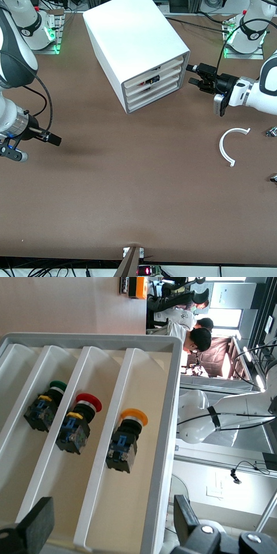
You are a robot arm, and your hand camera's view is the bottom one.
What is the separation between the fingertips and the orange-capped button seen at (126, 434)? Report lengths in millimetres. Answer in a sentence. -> The straight-line distance between the gripper tips and the orange-capped button seen at (126, 434) is 107 millimeters.
